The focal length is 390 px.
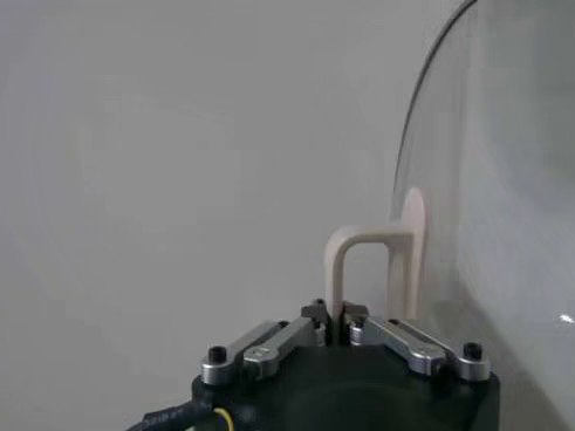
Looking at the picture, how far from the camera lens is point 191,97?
0.583 m

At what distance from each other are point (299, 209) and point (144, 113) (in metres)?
0.276

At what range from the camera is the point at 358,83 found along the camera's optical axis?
22.01 inches

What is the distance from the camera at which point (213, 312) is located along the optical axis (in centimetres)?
68.7

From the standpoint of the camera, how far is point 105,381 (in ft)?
2.470

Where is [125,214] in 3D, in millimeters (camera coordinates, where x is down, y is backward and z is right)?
(-1, -648, -264)

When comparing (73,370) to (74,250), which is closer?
(74,250)

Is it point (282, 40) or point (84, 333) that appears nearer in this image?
point (282, 40)

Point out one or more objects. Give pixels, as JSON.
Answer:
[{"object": "cover", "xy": [543, 189]}]

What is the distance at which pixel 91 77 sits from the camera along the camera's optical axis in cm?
58.8

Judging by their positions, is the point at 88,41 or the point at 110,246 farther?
the point at 110,246

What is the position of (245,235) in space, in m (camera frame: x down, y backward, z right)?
(0.034, -0.641, -0.068)

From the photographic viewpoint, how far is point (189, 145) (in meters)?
0.605

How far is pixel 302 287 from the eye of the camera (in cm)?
66.0

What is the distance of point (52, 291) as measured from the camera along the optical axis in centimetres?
70.6

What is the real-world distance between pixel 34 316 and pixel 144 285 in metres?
0.226

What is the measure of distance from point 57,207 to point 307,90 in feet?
1.477

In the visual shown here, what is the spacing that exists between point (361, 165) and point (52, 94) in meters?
0.481
